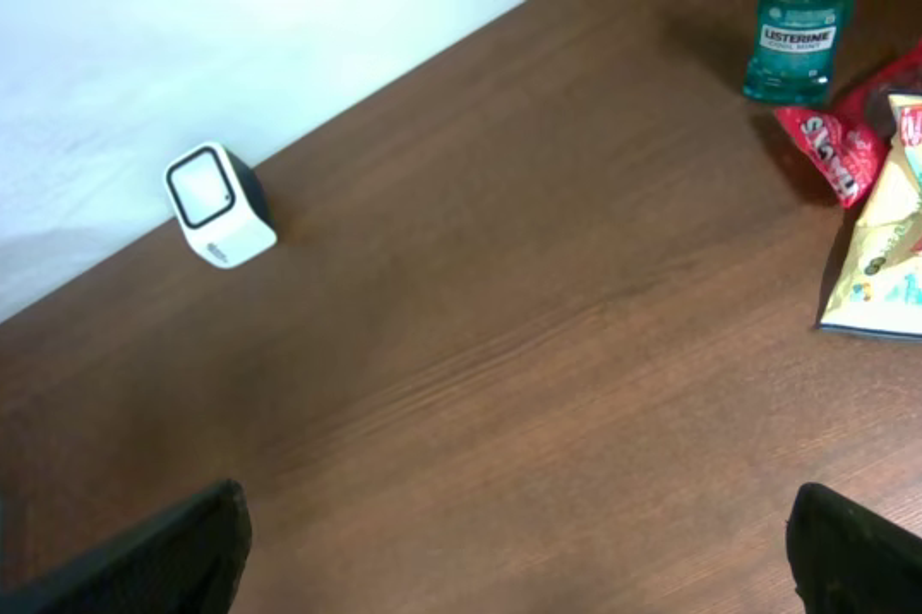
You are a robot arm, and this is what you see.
Prompt: If a scanner read the photo column by column starting from the right, which would it reach first: the white barcode scanner or the packet at (838,138)?
Response: the packet

Prompt: Suppose a calibration error shifted a marker from the packet at (838,138) to the white barcode scanner. In which direction is the shift, right or left?
Response: left

Prompt: If you crop this photo a little at a time from the top edge, which of the mouthwash bottle at (785,74) or the white barcode scanner gets cut off first?
Response: the mouthwash bottle

Prompt: When handing tools across in bottom-to-top image order, which of the white barcode scanner or the mouthwash bottle at (785,74) passes over first?
Response: the white barcode scanner

